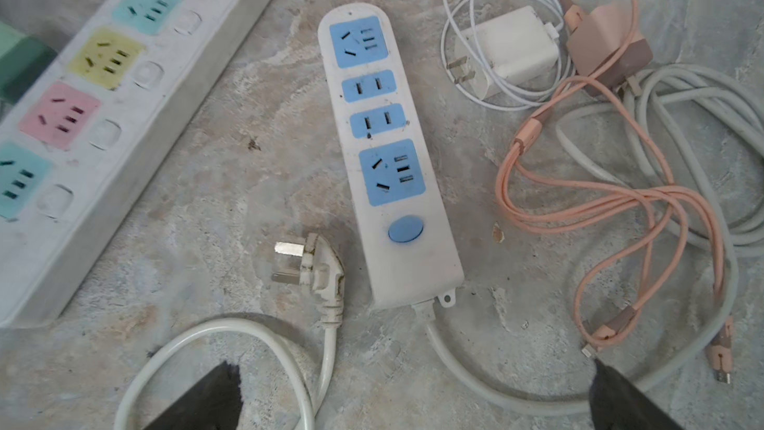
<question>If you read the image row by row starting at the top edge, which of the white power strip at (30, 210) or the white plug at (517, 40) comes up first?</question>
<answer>The white plug.</answer>
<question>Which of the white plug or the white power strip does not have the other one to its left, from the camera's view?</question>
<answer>The white power strip.</answer>
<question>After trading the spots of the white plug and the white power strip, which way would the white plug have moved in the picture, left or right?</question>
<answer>Left.</answer>
